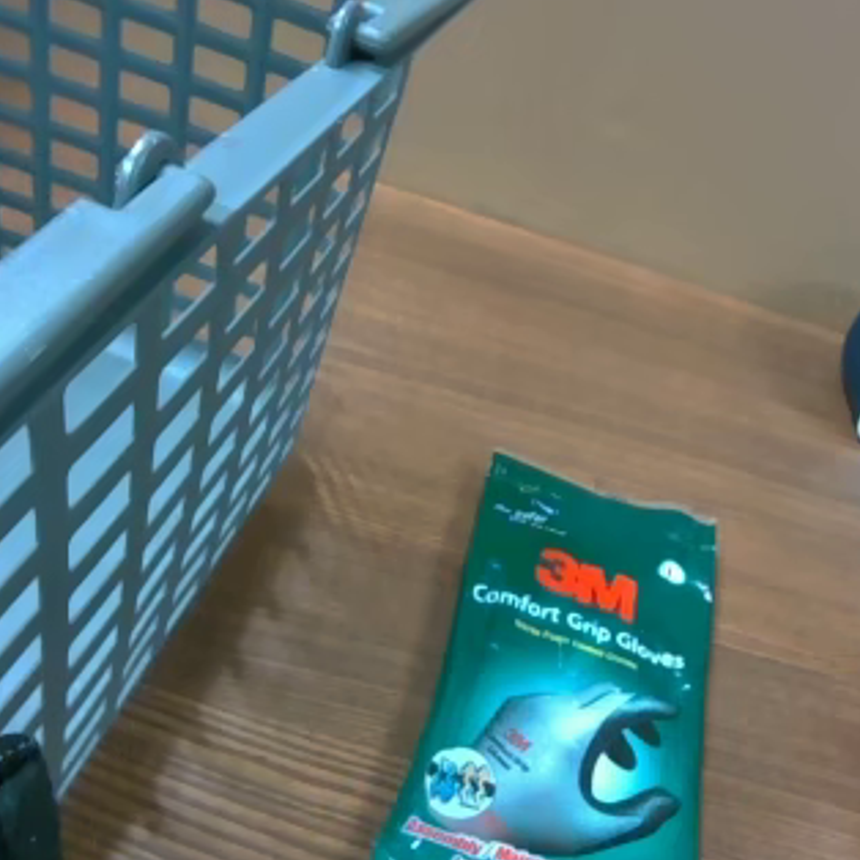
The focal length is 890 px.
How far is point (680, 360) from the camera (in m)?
0.670
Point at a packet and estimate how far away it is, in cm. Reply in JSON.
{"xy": [535, 847], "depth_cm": 35.6}
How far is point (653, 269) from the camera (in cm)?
75.4
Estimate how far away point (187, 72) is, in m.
0.396
